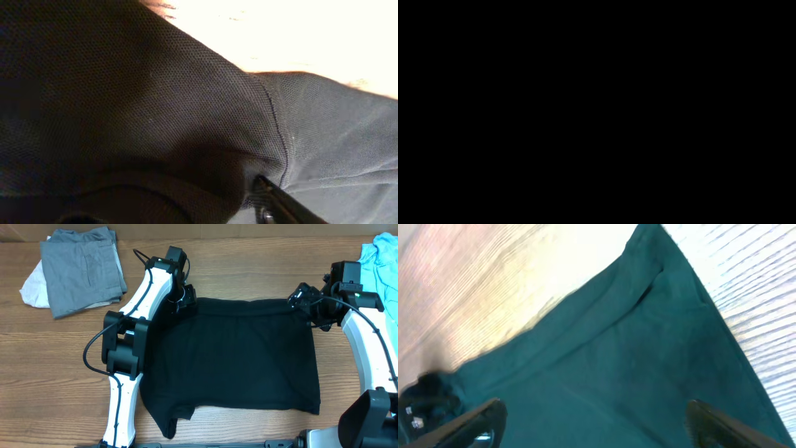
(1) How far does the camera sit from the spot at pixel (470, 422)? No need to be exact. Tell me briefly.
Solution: I'd say 7 cm.
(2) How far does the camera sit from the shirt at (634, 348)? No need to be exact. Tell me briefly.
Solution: I'd say 23 cm.
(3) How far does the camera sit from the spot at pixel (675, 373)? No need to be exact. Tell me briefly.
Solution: I'd say 22 cm.
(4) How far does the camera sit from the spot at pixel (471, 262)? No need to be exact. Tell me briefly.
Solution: I'd say 32 cm.
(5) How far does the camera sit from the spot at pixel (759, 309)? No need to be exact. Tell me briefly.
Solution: I'd say 19 cm.
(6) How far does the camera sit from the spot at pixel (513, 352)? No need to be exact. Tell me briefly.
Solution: I'd say 31 cm.
